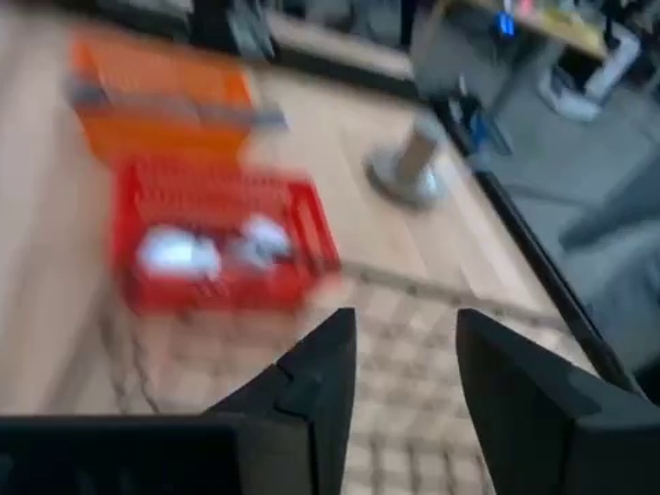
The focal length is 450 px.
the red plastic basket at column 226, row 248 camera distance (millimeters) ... 349
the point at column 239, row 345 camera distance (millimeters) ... 316
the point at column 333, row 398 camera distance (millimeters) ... 72
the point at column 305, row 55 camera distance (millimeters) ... 661
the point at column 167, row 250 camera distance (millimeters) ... 313
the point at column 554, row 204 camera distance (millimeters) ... 2604
